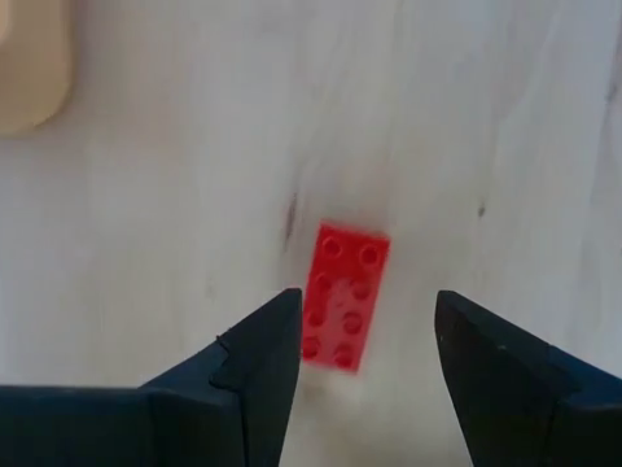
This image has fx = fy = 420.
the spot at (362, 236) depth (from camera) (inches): 8
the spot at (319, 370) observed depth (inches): 9
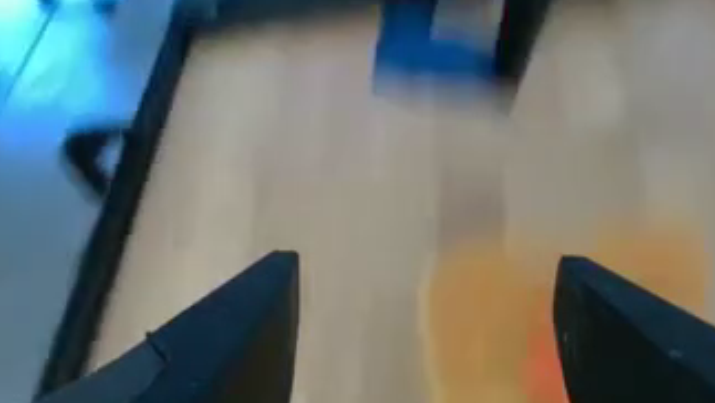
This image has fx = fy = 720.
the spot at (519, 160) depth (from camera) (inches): 21
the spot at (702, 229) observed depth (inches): 18
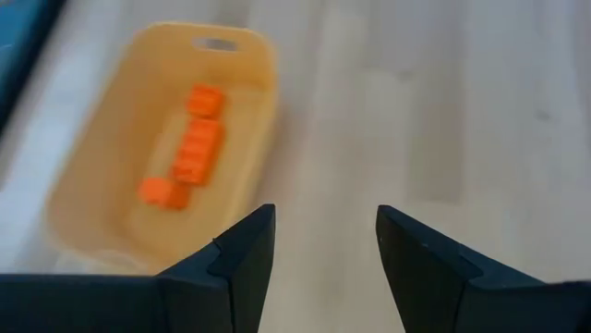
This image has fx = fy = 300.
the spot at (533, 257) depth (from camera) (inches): 9
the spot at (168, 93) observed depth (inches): 12
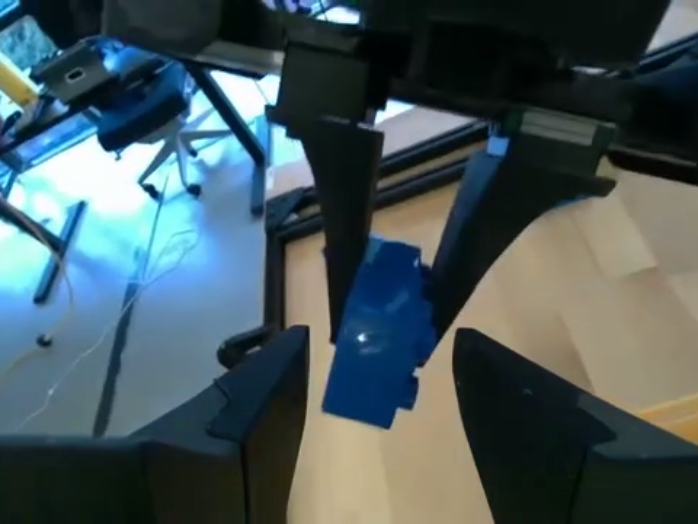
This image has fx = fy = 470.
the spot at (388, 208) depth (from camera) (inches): 24
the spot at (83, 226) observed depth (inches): 118
